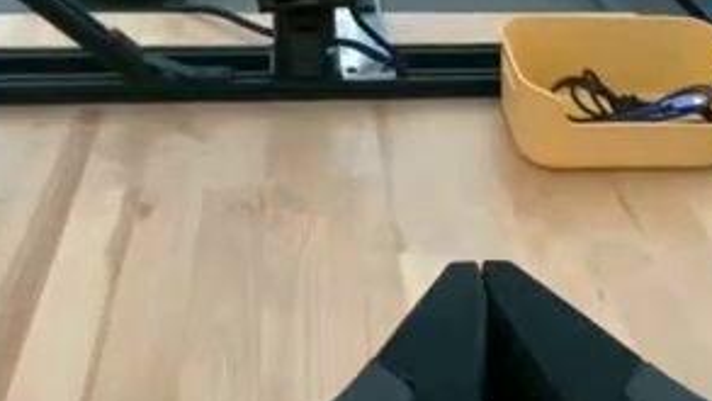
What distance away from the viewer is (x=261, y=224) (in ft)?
1.870

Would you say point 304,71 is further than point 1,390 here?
Yes

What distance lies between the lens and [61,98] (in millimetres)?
688

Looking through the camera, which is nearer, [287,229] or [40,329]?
[40,329]

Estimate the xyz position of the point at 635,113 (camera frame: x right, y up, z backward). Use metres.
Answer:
(0.228, 0.072, -0.625)

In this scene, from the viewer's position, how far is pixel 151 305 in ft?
1.661

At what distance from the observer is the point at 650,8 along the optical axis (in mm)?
2834

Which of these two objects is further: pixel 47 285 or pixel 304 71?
pixel 304 71

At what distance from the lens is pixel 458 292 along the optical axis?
0.093 m

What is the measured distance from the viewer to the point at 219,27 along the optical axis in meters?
0.798

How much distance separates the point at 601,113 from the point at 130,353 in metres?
0.415

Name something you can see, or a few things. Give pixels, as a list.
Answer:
- bin (628, 93)

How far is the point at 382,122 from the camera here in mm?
678

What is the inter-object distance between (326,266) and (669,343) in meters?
0.226

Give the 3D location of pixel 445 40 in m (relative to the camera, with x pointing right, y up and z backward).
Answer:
(0.092, 0.164, -0.789)

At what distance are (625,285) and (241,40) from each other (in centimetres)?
44.2

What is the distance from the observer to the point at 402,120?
0.682 meters

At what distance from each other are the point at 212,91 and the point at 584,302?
36.7 cm
